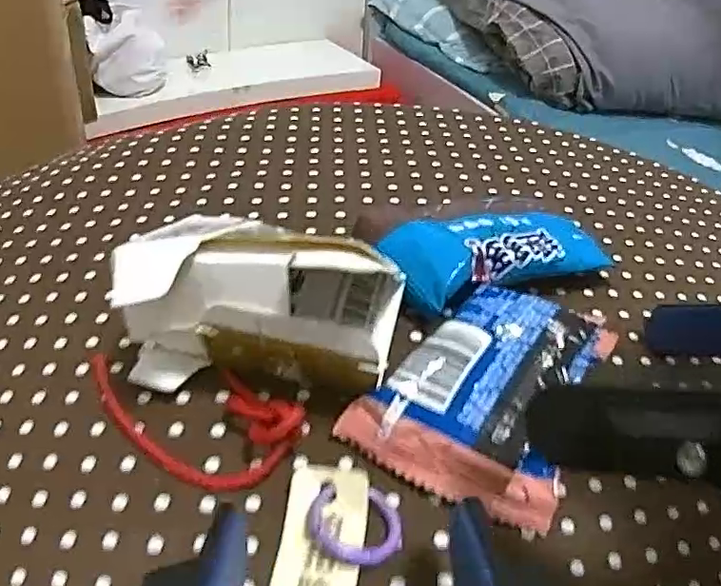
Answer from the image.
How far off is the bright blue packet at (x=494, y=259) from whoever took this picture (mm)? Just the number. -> 195
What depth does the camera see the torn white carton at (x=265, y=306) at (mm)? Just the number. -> 140
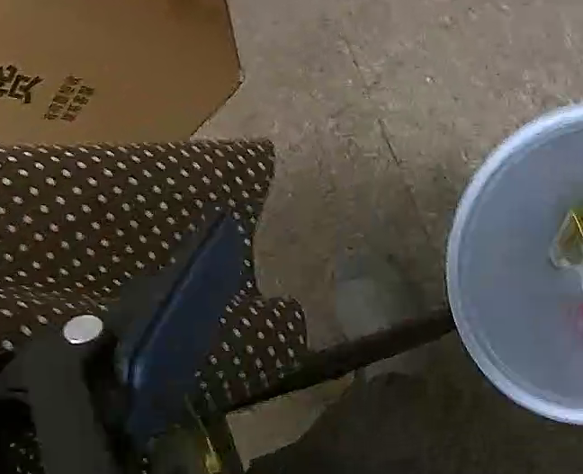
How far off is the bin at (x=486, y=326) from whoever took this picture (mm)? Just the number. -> 461
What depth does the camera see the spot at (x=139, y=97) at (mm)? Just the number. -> 1096
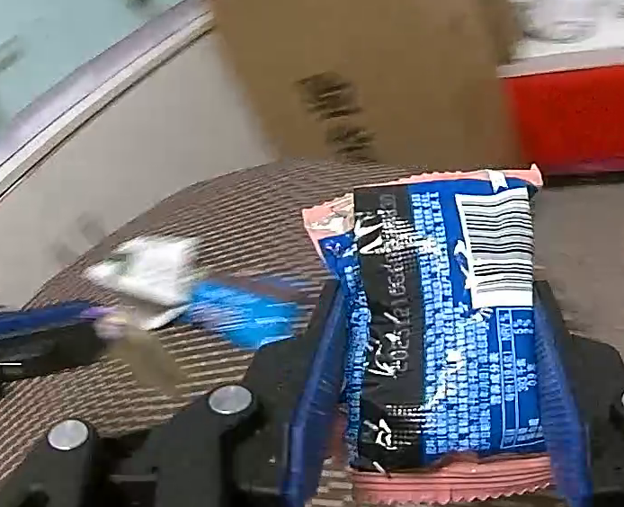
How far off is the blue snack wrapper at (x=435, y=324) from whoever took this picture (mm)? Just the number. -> 109
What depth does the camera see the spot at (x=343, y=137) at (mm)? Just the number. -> 1128
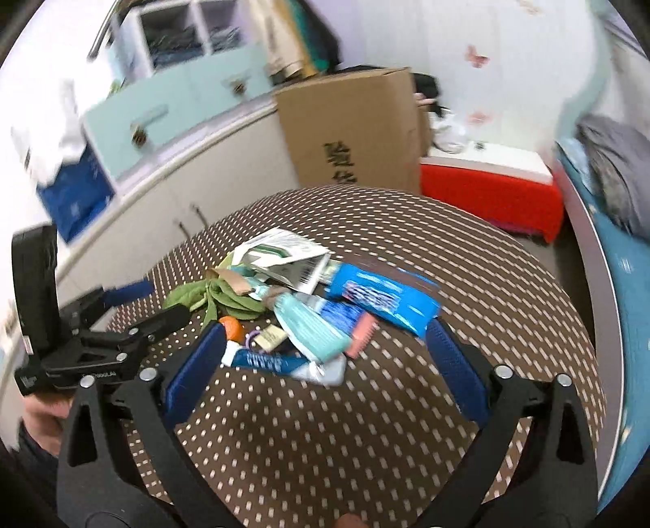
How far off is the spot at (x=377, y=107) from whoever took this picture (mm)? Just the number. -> 669
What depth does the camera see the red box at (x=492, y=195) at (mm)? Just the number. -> 985
